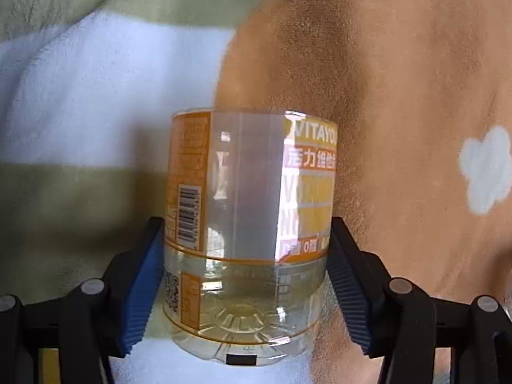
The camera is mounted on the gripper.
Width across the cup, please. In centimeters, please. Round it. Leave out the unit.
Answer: 5
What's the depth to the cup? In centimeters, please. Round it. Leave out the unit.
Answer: 8
